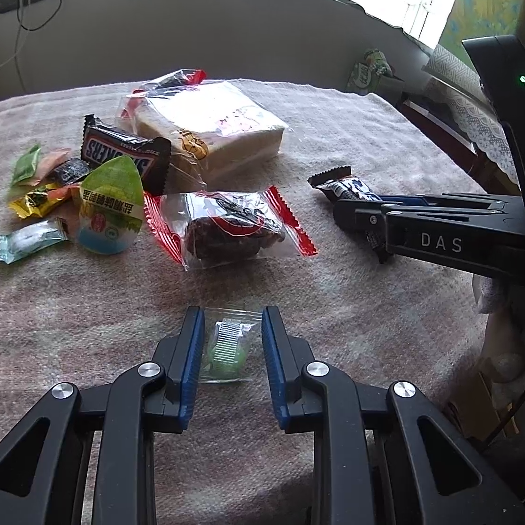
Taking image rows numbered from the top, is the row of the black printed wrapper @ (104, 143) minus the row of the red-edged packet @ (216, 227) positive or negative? negative
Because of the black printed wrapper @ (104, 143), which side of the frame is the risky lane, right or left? left
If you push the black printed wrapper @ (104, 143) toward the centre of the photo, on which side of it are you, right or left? left
